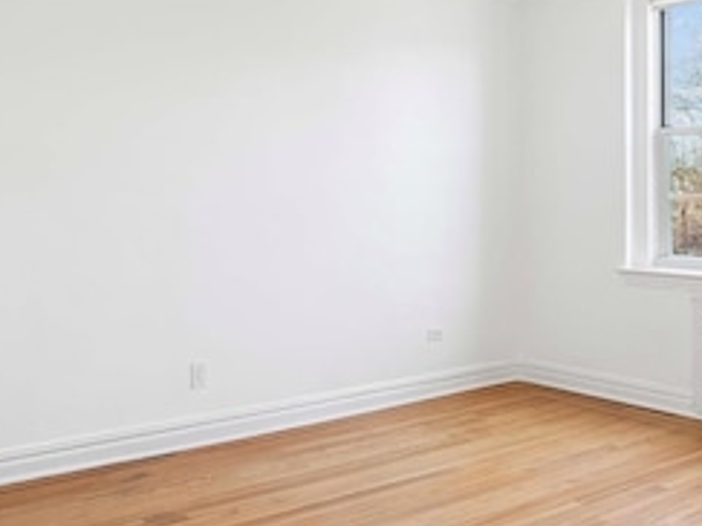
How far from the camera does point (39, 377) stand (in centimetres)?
425

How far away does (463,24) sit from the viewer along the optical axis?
5812mm

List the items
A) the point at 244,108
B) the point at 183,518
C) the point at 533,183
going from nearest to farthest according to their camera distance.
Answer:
the point at 183,518 < the point at 244,108 < the point at 533,183

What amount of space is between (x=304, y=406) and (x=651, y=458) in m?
1.88

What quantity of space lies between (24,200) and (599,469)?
9.66 ft

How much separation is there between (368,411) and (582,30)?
110 inches

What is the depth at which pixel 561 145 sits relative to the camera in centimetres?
588

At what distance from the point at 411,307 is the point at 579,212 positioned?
50.3 inches

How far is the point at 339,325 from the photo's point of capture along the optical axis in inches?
208

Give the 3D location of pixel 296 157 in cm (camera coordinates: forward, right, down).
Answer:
(504, -30, -61)

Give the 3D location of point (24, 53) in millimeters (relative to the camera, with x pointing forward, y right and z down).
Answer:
(4101, -1488, -969)

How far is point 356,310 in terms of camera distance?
211 inches

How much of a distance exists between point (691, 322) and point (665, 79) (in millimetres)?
1538

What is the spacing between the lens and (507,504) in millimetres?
3846

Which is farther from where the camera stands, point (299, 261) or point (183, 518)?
point (299, 261)

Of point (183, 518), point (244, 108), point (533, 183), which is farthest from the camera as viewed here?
point (533, 183)

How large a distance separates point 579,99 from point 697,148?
2.79 feet

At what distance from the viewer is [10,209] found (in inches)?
162

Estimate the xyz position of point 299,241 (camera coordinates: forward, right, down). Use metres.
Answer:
(5.08, -0.29, -0.14)

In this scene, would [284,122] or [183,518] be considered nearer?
[183,518]

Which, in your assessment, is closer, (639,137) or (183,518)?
(183,518)

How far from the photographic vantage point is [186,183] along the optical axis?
464 cm

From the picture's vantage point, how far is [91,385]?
4397 mm
